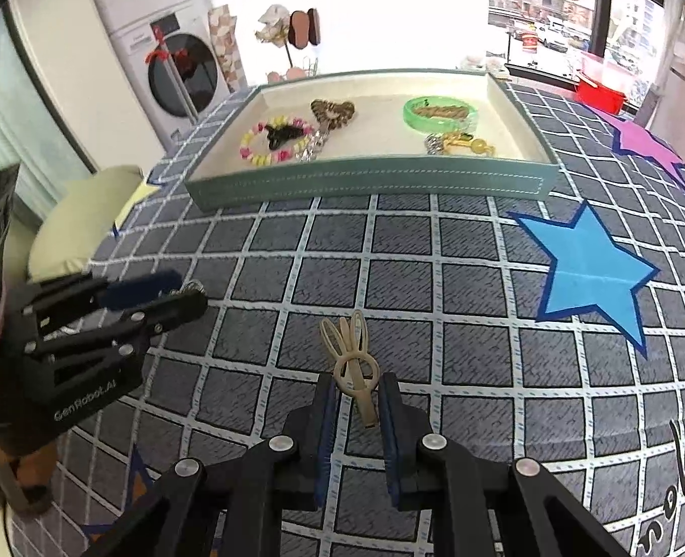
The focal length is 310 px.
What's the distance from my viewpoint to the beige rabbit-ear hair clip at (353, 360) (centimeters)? Estimated at 13.0 cm.
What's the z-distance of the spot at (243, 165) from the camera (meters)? I'd estimate 0.273 m.
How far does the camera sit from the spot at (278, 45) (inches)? About 55.5 in.
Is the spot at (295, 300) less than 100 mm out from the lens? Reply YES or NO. NO
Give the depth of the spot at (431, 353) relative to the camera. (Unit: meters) Roughly 0.148 m from the viewpoint.
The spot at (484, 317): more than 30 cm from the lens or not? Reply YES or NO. NO
